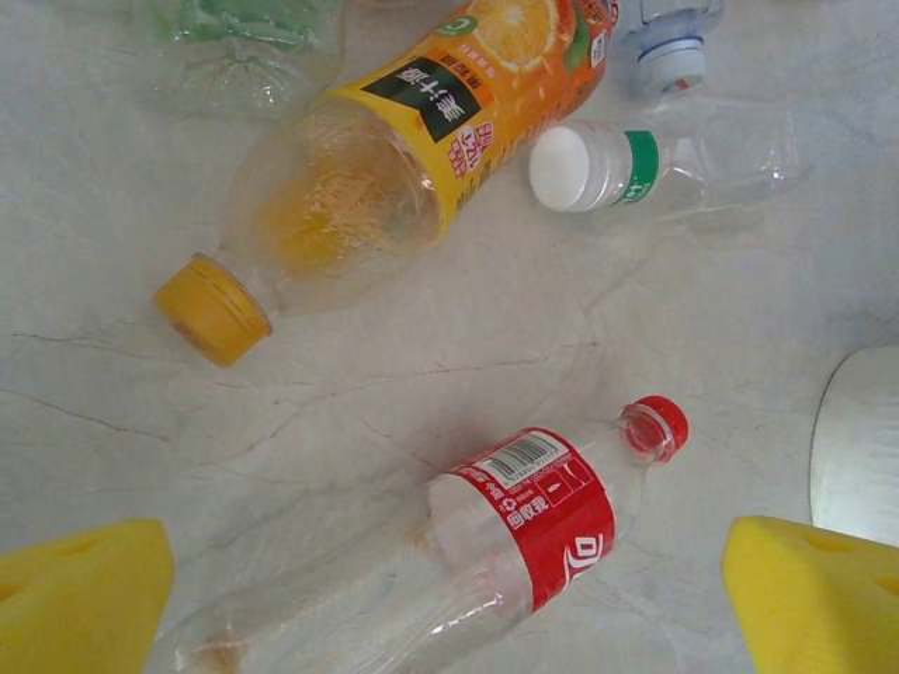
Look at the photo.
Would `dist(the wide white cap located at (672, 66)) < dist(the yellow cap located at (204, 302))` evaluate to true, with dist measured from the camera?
No.
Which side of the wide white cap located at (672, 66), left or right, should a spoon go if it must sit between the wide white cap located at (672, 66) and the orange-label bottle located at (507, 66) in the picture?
Left.
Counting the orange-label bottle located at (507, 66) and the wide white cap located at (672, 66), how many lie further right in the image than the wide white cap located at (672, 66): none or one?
None.
